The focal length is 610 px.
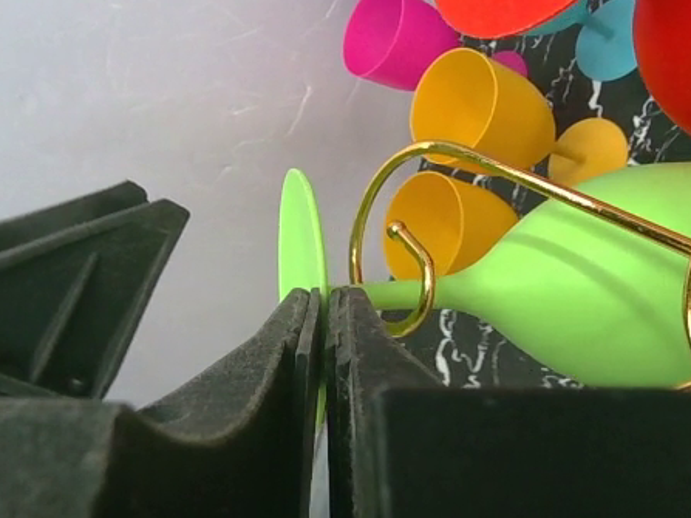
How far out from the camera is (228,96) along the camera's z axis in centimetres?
59.4

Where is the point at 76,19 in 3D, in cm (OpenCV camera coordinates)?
(-22.8, -20.3, 50.8)

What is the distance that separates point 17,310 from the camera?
20.5 cm

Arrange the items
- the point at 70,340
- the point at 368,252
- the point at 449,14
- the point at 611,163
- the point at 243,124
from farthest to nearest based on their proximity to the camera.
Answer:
the point at 368,252, the point at 243,124, the point at 611,163, the point at 70,340, the point at 449,14

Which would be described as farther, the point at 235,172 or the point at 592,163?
the point at 235,172

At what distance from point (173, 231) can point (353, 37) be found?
0.368 m

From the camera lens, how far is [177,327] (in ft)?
2.073

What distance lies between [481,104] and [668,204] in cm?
32.8

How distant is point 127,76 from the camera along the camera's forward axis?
54.1 cm

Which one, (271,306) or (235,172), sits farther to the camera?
(271,306)

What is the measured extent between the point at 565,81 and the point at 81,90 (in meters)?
0.429

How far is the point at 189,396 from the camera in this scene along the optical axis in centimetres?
8.0

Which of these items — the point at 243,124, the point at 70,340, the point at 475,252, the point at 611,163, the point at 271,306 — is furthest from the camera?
the point at 271,306

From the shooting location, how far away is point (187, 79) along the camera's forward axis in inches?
22.39

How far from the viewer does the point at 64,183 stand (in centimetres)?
53.9

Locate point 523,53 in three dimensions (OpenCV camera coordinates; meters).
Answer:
(0.173, -0.201, 0.580)

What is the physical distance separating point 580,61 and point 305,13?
0.901 ft

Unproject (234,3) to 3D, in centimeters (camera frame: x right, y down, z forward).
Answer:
(-10.7, -24.4, 57.2)

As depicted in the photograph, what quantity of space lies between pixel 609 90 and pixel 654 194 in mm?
387

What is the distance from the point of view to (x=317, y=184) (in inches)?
26.51

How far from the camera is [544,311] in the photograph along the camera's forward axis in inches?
6.32

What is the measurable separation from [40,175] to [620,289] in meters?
0.510

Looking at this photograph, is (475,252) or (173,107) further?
(173,107)
